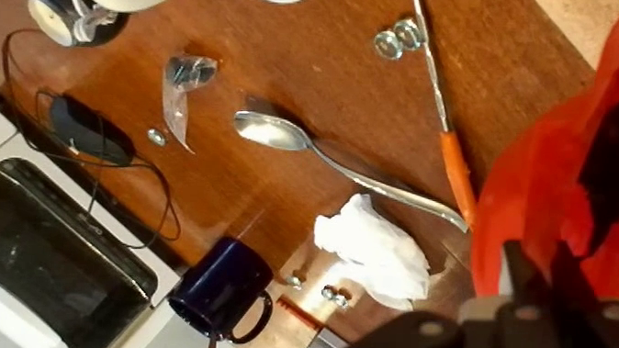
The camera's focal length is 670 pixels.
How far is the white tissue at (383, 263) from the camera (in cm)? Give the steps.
True size ≈ 11.0 cm
Opposite edges: (335, 216), (421, 300)
Size in the image = √((421 - 335)² + (300 - 216)²) = 120 px
Distance from the camera = focal length × true size / size in the image = 670 × 11.0 / 120 = 61.4 cm
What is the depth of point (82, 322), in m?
0.980
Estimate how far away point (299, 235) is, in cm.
70.7
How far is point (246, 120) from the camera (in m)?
0.549
